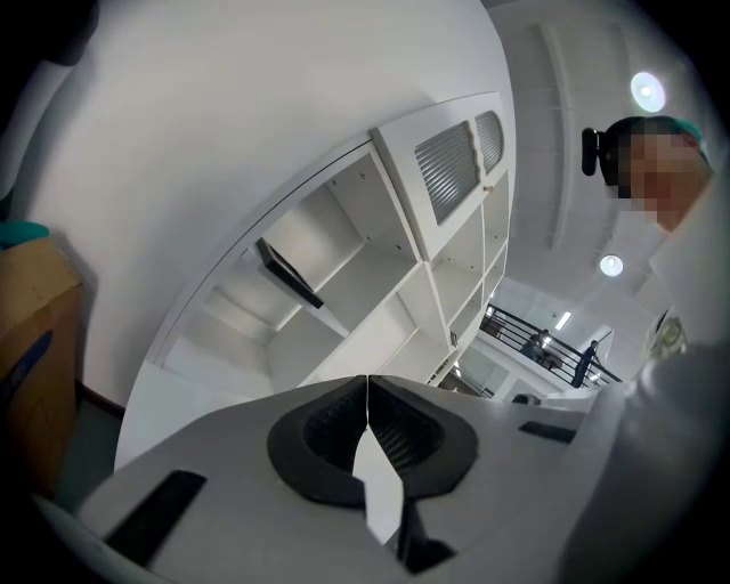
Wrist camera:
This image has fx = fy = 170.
How far into the scene is the point at [464, 211], counting from the camera (inches)? Just the number.
Answer:
16.2
How far into the scene is the point at [418, 224], counting from the camera (inches)? Just the number.
Answer:
13.2
How far into the scene is the point at [277, 290], counting from the camera (inches)? Just the number.
Answer:
18.9
How far into the scene is the point at [486, 173], counting from the camera (inches)? Just the number.
Answer:
16.4
How far into the scene is the point at [220, 366], counting from the camera (inches)? Just the number.
Answer:
11.6
How far into the scene is the point at [314, 322], counting from the camera (inches)? Just the number.
Answer:
18.3
Along the viewing direction, how far away is the point at [343, 262] (inches)? Just the number.
Answer:
22.3
